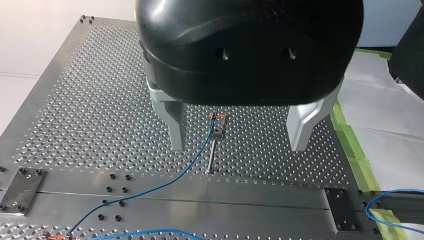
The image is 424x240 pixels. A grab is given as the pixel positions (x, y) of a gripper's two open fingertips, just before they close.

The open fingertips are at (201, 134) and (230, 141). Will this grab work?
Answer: No

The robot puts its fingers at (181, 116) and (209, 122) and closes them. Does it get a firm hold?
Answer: No

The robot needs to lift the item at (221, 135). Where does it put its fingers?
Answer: [[203, 125], [232, 131]]

